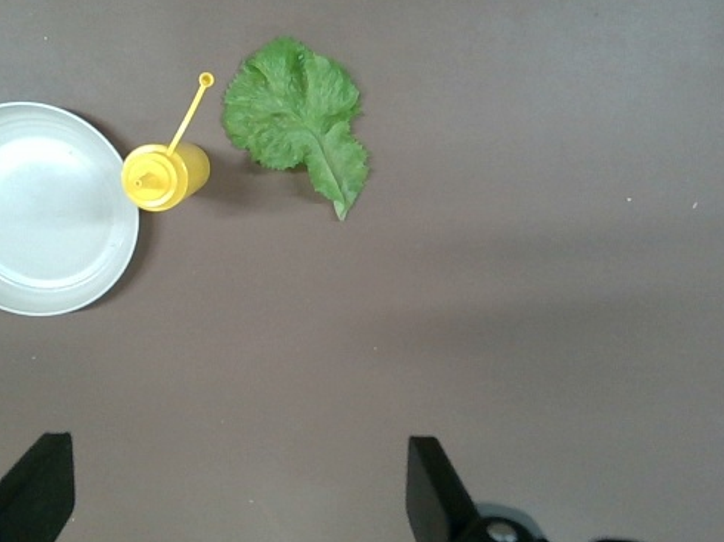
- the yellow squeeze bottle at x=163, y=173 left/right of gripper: left
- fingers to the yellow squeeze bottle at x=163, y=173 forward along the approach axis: 24 centimeters
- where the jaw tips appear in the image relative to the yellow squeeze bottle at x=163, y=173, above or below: below
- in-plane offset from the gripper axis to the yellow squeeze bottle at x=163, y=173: left: 7 centimeters / up: 8 centimeters
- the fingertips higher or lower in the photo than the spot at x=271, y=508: higher
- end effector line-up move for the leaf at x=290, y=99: right: 2 centimeters / up: 15 centimeters
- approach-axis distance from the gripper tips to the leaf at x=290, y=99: 37 centimeters
